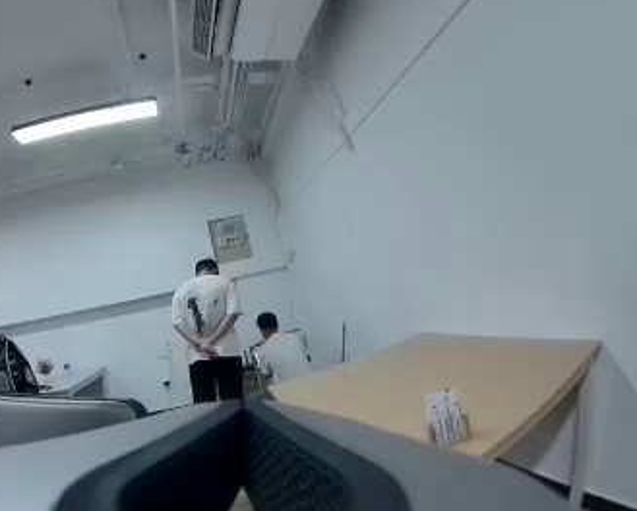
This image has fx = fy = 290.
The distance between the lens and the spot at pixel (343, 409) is 92.4 cm.
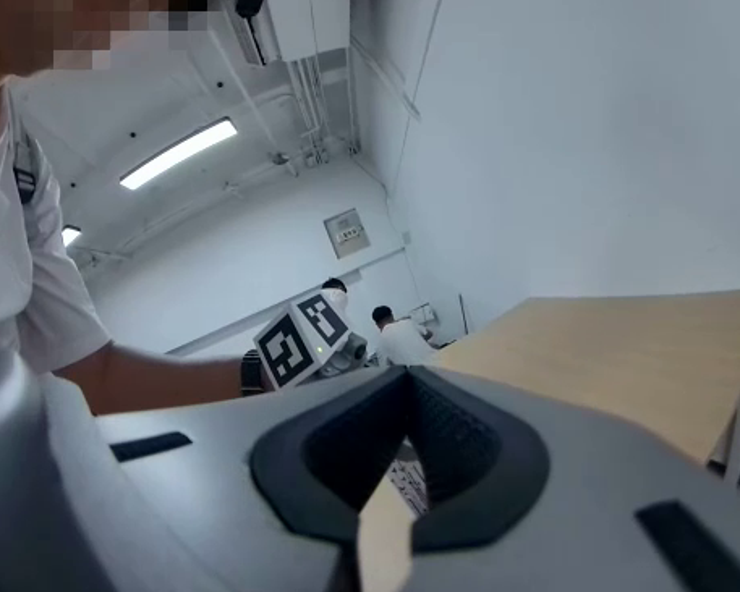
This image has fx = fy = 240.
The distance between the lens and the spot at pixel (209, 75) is 131.4 cm.
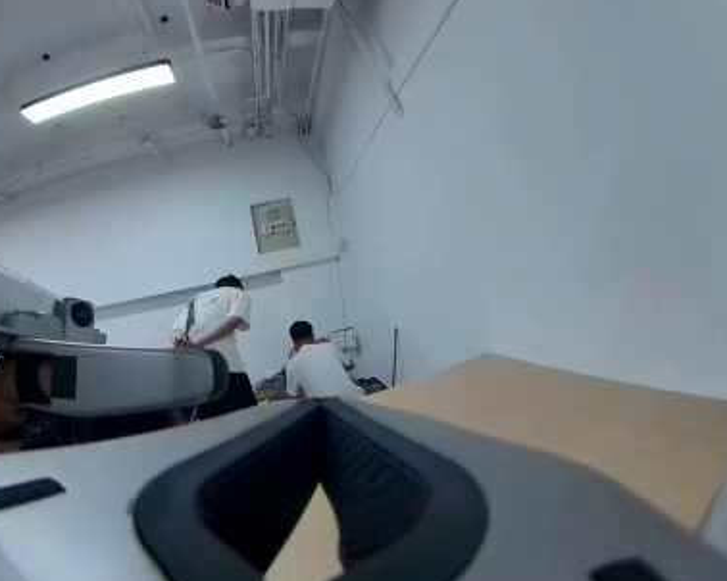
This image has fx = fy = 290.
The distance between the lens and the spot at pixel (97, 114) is 156.4 cm.
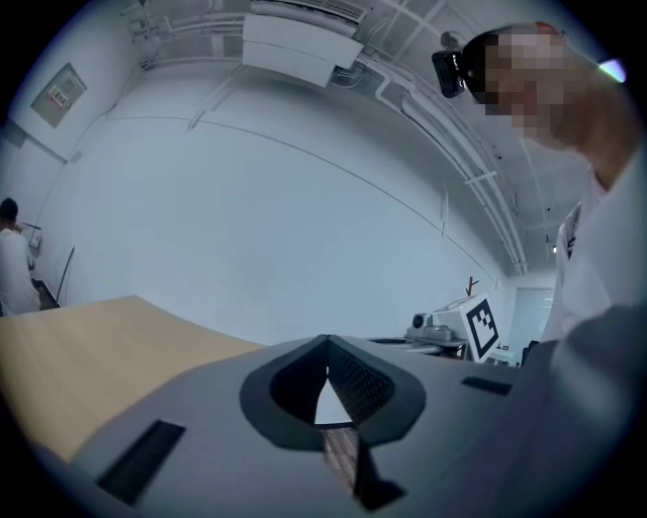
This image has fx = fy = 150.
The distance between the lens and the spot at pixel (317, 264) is 93.2 cm.
